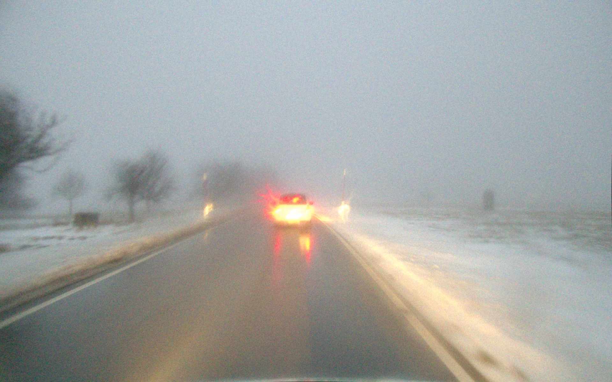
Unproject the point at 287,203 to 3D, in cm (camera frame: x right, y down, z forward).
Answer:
(-99, 64, 2167)

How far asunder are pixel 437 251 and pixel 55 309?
9357 mm

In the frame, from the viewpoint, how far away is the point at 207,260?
10862 millimetres

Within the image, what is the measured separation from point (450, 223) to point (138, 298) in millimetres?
22235

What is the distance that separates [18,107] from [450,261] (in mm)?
11608

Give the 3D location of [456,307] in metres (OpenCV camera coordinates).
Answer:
(1.93, 1.52, 6.86)

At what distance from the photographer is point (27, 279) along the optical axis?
7.89m

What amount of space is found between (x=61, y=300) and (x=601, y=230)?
21.7 meters

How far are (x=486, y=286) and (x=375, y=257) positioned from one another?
391 centimetres

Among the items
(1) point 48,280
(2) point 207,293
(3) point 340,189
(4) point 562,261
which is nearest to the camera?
(2) point 207,293

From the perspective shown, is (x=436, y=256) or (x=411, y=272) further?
(x=436, y=256)

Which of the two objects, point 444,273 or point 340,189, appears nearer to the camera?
point 444,273

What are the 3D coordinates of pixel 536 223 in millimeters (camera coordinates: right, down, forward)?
(11739, 1762, 26755)

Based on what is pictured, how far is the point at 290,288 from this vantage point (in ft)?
25.9

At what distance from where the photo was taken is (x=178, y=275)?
9.04m

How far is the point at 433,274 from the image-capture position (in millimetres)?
9119

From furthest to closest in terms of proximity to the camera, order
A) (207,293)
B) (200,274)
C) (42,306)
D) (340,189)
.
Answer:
1. (340,189)
2. (200,274)
3. (207,293)
4. (42,306)

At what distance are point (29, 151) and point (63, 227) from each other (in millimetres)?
9769

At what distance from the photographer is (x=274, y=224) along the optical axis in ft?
70.9

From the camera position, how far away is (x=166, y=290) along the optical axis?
25.8ft

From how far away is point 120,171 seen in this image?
29.9 metres

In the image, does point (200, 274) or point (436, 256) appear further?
point (436, 256)

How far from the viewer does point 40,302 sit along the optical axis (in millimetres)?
7041
